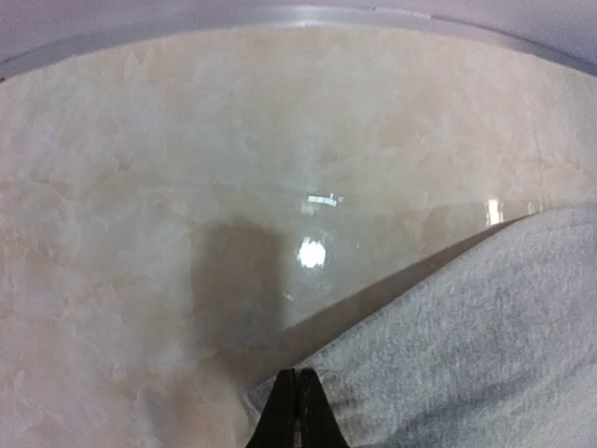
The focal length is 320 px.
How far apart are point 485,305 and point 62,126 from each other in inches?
10.32

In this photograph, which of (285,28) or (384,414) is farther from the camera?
(285,28)

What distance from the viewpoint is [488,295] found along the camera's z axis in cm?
14.7

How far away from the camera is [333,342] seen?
0.142 meters

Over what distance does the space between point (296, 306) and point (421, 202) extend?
0.266ft

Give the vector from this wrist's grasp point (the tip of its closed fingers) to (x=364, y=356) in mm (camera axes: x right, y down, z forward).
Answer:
(32, 12, 47)

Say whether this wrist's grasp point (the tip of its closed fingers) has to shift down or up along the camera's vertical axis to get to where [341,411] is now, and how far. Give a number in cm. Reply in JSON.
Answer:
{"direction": "down", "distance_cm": 4.0}

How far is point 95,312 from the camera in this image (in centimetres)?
13.7

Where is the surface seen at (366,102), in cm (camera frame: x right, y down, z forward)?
(3.7, -6.2, 15.9)

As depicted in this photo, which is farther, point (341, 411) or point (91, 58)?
point (91, 58)

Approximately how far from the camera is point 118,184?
147 millimetres

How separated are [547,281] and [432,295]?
86 millimetres

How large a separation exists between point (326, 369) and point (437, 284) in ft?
0.223

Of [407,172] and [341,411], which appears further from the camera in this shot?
[407,172]

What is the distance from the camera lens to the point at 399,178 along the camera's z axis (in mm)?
154

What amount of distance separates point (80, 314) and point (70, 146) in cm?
9.4

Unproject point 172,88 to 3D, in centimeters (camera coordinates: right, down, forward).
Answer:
(-6.8, -7.1, 15.5)

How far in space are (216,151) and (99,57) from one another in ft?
0.357

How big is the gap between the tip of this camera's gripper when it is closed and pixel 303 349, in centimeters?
5.0

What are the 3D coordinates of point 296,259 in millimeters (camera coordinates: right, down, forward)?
(0, 18, 147)

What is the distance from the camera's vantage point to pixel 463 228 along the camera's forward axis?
15.3 centimetres

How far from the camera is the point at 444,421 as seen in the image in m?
0.136

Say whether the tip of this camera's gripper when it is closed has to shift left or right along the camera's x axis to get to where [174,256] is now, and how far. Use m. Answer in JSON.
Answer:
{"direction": "left", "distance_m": 0.058}

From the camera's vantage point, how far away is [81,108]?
0.151 m

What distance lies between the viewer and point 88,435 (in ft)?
0.416
